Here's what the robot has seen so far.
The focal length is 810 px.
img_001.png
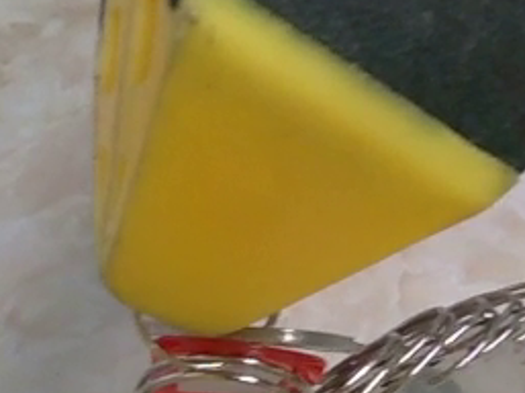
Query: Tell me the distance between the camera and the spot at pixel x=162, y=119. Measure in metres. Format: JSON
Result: {"estimate_m": 0.07}
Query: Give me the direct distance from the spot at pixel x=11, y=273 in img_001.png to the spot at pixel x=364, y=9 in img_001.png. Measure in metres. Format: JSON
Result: {"estimate_m": 0.28}
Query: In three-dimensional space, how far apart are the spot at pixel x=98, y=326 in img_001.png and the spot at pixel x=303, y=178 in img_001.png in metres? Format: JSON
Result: {"estimate_m": 0.24}
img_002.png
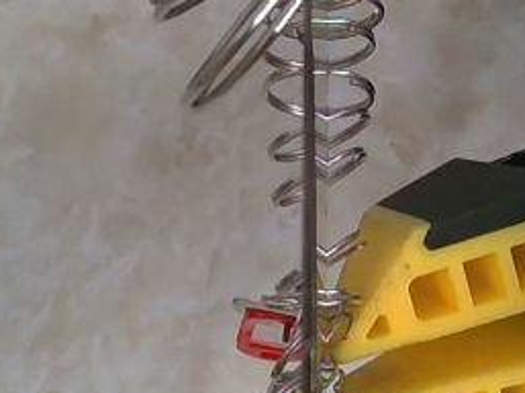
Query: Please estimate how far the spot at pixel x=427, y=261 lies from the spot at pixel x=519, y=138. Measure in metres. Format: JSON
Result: {"estimate_m": 0.32}
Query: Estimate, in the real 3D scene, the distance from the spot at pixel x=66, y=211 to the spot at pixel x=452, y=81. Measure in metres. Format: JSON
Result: {"estimate_m": 0.23}
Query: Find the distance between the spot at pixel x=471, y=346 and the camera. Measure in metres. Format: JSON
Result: {"estimate_m": 0.19}
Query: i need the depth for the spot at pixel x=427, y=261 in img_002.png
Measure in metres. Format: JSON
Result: {"estimate_m": 0.18}
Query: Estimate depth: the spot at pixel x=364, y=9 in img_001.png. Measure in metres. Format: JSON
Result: {"estimate_m": 0.06}
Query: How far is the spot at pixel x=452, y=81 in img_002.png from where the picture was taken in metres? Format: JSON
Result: {"estimate_m": 0.47}
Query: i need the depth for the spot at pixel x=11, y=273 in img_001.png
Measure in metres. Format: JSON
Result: {"estimate_m": 0.32}
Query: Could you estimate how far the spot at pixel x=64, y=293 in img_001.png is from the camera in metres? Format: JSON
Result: {"estimate_m": 0.31}
